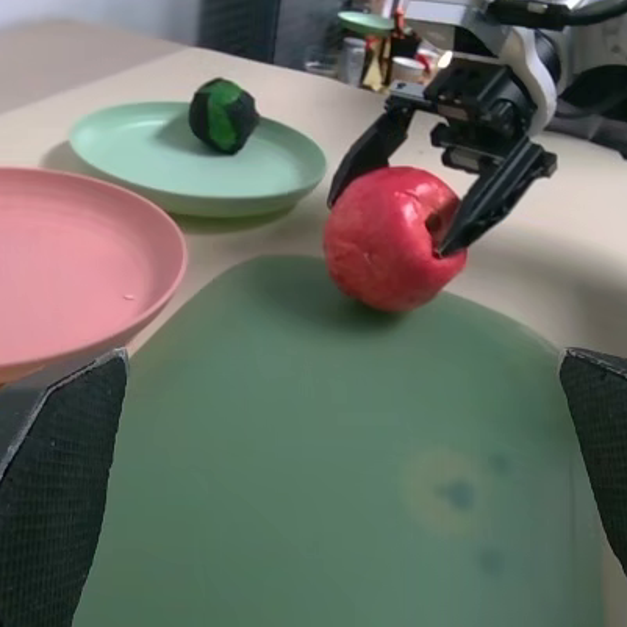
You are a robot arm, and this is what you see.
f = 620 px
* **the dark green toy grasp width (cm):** 5.1
